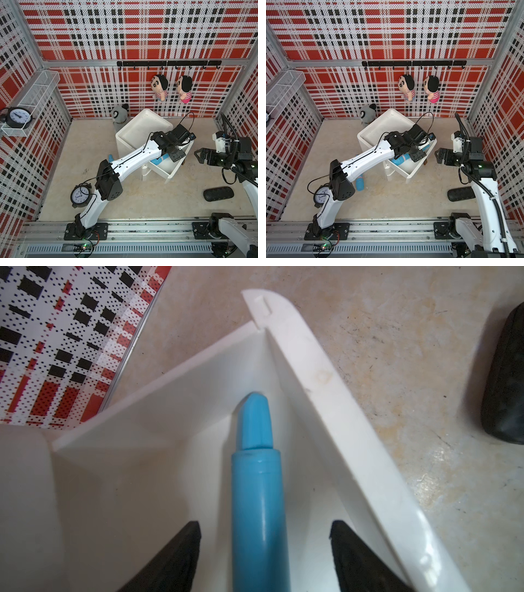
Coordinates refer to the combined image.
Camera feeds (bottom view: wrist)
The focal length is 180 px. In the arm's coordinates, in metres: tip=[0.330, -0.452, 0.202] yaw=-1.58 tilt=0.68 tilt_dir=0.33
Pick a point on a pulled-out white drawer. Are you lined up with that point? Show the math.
Pulled-out white drawer: at (326, 378)
Going straight down, the gripper lands at: (267, 527)
Error right in the picture ≈ 0.032 m
Error up in the picture ≈ 0.063 m
Picture right, in the arm's axes = (cos(yaw), sin(yaw)) = (cos(-1.58), sin(-1.58)) = (-0.009, -1.000)
Picture up, in the arm's axes = (-sin(yaw), cos(yaw)) = (1.000, -0.009)
Move = error right × picture right + error up × picture up = 0.032 × (-0.009, -1.000) + 0.063 × (1.000, -0.009) = (0.063, -0.033) m
New position = tip + move = (0.330, -0.452) + (0.063, -0.033) = (0.393, -0.485) m
Distance to move = √(0.063² + (-0.033)²) = 0.071 m
Lined up (within 0.02 m)? 0.071 ≥ 0.02, so no
